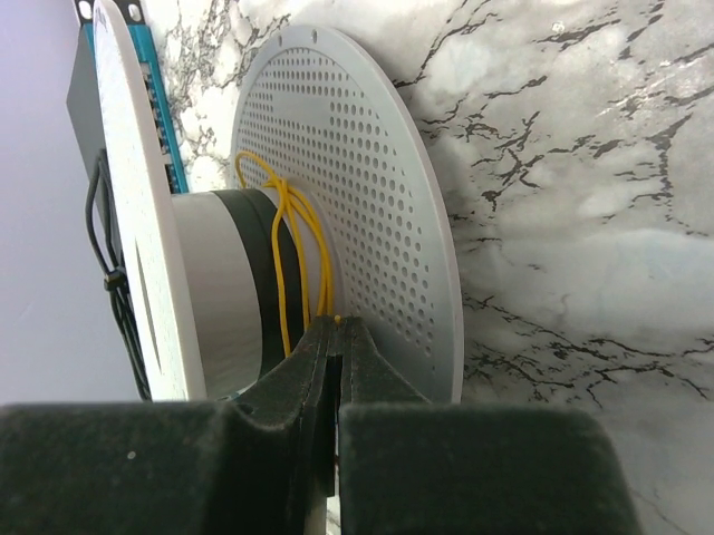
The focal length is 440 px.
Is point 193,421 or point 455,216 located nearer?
point 193,421

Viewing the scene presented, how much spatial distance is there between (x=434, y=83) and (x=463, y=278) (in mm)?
57

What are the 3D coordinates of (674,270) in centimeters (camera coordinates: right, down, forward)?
(6.2, 0.0, 8.6)

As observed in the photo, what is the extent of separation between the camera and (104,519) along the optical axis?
0.095ft

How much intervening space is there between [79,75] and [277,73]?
0.992ft

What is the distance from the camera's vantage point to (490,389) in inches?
5.37

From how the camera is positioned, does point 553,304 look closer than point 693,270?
No

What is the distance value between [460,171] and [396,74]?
0.037m

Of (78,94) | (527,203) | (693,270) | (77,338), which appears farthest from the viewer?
(77,338)

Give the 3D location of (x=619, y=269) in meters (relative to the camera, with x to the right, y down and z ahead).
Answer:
(0.056, 0.000, 0.094)

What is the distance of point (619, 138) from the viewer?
87 millimetres

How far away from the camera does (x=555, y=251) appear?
0.106m

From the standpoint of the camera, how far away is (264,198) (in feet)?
0.561

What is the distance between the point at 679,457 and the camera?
0.311 feet

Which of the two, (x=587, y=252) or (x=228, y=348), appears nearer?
(x=587, y=252)

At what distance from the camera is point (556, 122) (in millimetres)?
97

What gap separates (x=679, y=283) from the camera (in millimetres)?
86

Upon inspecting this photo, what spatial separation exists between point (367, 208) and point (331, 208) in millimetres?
24

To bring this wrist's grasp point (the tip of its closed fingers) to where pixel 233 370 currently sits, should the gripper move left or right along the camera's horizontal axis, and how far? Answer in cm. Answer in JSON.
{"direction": "left", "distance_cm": 3.6}

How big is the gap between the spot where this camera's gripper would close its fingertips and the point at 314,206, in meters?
0.050

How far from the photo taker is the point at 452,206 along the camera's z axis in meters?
0.129

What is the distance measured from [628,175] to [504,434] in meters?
0.077

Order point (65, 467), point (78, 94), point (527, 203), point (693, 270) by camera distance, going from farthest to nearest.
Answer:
point (78, 94)
point (527, 203)
point (693, 270)
point (65, 467)

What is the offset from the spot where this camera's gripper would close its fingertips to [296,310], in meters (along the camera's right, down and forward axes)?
(-0.017, -0.005, 0.008)

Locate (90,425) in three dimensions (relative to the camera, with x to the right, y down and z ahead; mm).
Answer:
(-21, 12, 33)

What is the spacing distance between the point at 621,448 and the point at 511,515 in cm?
9.7

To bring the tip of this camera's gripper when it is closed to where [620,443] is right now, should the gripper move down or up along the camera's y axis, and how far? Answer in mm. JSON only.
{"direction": "down", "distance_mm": 22}
